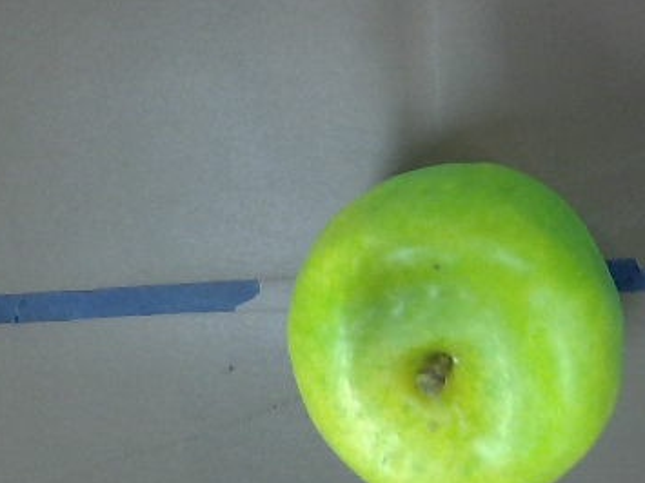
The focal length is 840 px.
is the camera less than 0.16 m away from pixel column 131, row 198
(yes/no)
no
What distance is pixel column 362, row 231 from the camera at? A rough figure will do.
~19 cm
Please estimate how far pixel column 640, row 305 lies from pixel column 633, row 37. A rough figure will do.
~7 cm
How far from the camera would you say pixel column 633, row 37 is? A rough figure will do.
~20 cm
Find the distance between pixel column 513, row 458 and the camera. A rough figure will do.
~18 cm
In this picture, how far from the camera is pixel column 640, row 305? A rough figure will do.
~23 cm
